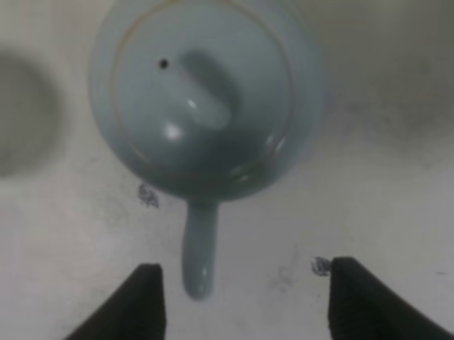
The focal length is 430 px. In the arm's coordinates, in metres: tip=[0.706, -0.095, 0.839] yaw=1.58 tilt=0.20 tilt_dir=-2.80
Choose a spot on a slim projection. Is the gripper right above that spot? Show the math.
Slim projection: at (198, 248)
Going straight down, the gripper lands at: (239, 203)
Gap right in the image ≈ -0.018 m
Gap up in the image ≈ -0.023 m
Image right, in the arm's axes = (cos(yaw), sin(yaw)) = (cos(1.58), sin(1.58)) = (-0.009, 1.000)
Image up, in the arm's axes = (-sin(yaw), cos(yaw)) = (-1.000, -0.009)
Move = gap right × image right + gap up × image up = -0.018 × (-0.009, 1.000) + (-0.023) × (-1.000, -0.009) = (0.023, -0.018) m
Goal = tip + move = (0.706, -0.095) + (0.023, -0.018) = (0.729, -0.113) m
Length of the move = √(0.023² + (-0.018)²) = 0.029 m
Lined up (within 0.02 m)? 0.029 ≥ 0.02, so no
